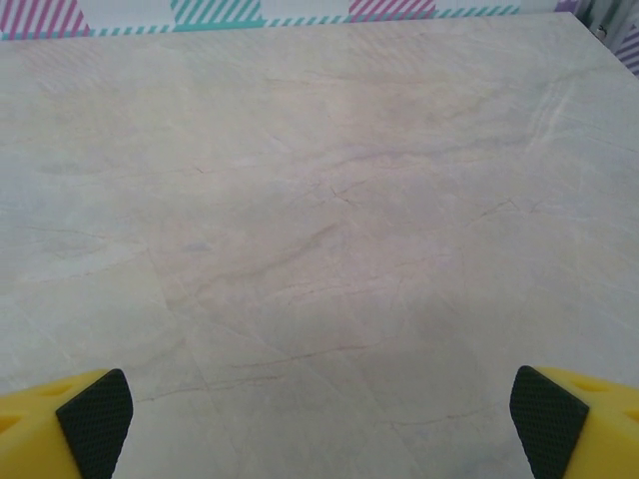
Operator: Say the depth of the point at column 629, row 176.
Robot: about 23.1 centimetres
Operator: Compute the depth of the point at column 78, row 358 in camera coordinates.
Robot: about 17.4 centimetres
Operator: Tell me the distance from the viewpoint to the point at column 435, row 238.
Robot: about 20.8 centimetres
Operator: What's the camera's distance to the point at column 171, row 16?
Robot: about 35.5 centimetres
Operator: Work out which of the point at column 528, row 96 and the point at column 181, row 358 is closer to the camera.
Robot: the point at column 181, row 358
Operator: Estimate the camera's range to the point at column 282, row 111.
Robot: about 27.9 centimetres
